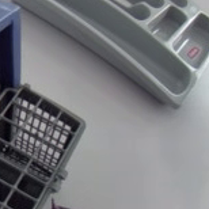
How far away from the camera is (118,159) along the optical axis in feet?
1.243

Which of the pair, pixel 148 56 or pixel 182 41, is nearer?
pixel 148 56

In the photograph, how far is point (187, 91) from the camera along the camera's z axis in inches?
17.58

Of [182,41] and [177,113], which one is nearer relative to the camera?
[177,113]

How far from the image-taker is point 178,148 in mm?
419

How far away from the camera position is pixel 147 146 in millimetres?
405

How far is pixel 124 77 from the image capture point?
467 mm

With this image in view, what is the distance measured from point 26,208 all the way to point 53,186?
0.024 meters

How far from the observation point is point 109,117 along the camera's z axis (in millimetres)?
414

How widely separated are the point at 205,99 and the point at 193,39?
0.480 ft

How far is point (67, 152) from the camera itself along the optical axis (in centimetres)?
22.6

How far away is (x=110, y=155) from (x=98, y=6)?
25.8 cm

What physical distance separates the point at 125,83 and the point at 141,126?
7.5 centimetres

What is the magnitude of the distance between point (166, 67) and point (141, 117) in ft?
0.364

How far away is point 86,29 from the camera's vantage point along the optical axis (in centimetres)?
43.8

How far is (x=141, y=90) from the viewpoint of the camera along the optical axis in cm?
46.2

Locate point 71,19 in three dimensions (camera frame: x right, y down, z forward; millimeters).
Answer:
(-45, -125, 442)

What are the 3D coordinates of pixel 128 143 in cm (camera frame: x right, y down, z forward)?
(3.2, 4.9, 39.8)

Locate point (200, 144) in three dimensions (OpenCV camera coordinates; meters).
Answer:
(0.143, 0.055, 0.437)

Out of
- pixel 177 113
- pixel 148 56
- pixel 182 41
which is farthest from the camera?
pixel 182 41

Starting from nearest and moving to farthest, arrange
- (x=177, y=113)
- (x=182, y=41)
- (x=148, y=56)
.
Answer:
(x=177, y=113)
(x=148, y=56)
(x=182, y=41)

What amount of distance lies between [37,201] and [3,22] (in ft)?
0.389
